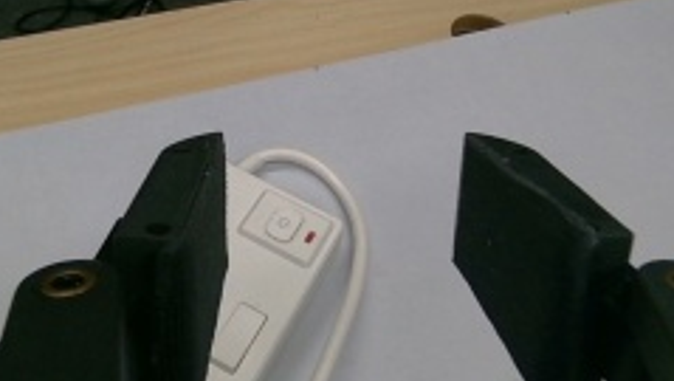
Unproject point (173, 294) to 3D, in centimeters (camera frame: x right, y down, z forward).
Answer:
(-2.1, 1.3, 7.6)

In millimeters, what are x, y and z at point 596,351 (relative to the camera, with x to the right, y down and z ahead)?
(34, 21, 83)

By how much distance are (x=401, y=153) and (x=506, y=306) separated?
261 millimetres

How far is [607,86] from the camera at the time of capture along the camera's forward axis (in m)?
0.41

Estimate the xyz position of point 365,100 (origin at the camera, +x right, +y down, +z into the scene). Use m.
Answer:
(0.016, -0.055, 0.374)

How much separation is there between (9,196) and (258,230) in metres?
0.13

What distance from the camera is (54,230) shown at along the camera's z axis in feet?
0.98

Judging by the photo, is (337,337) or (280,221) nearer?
(337,337)

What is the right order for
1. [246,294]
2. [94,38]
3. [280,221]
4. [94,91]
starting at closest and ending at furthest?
[246,294], [280,221], [94,91], [94,38]

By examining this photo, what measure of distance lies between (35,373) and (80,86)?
0.36 meters

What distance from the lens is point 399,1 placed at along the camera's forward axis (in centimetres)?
46.4

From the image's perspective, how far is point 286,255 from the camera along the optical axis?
0.919 feet

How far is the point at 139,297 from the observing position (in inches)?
2.99

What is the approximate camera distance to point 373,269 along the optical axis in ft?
1.01

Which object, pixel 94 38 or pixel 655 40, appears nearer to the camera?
pixel 94 38

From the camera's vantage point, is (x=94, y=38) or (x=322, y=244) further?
(x=94, y=38)

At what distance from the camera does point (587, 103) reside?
1.320 feet

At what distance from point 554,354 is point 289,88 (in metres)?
0.30

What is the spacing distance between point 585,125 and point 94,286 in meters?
0.37

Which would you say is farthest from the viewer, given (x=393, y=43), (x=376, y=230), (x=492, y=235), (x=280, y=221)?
(x=393, y=43)

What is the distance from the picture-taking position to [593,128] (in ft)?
1.28

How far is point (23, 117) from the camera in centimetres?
35.8
